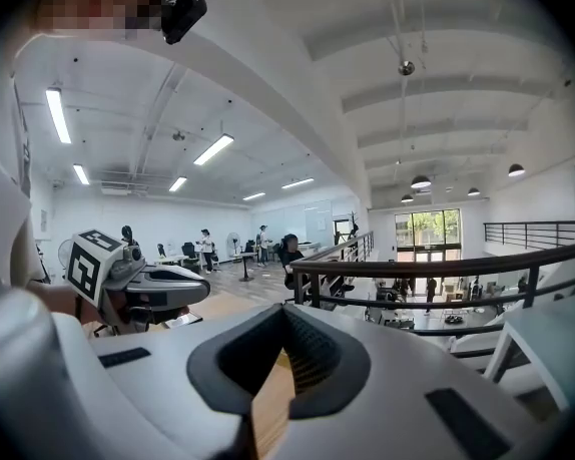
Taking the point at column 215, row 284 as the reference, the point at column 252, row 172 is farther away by 2.03 meters.
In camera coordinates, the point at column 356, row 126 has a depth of 3.39 meters.
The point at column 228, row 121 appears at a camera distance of 2.89 meters.
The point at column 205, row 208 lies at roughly 6.35 meters from the camera.
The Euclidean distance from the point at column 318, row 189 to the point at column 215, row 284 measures 5.08 meters.
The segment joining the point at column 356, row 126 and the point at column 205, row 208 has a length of 6.52 meters.
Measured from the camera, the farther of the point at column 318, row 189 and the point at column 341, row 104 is the point at column 318, row 189.
